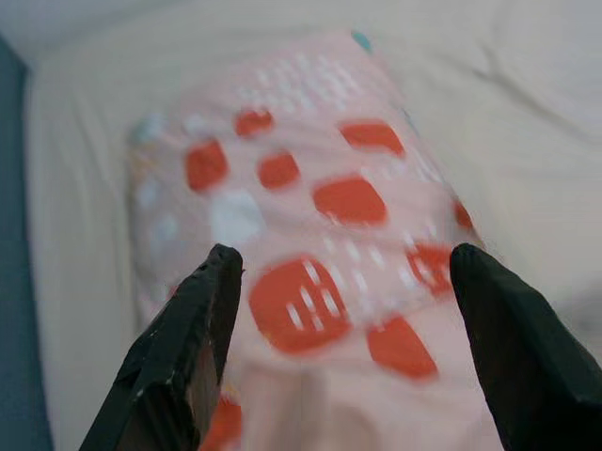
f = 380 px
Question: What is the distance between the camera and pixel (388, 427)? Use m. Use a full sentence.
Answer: Seen from the camera, pixel (388, 427) lies at a depth of 0.234 meters.

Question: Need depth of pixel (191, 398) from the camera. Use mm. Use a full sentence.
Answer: Relative to the camera, pixel (191, 398) sits at a depth of 66 millimeters.

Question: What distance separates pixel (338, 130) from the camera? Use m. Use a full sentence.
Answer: The range from the camera to pixel (338, 130) is 0.347 meters.

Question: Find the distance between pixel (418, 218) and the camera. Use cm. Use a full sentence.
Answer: The camera is separated from pixel (418, 218) by 29.3 centimeters.

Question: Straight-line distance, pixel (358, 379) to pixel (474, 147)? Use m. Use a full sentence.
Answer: The direct distance between pixel (358, 379) and pixel (474, 147) works out to 0.386 meters.

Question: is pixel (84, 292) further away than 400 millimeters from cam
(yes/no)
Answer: yes

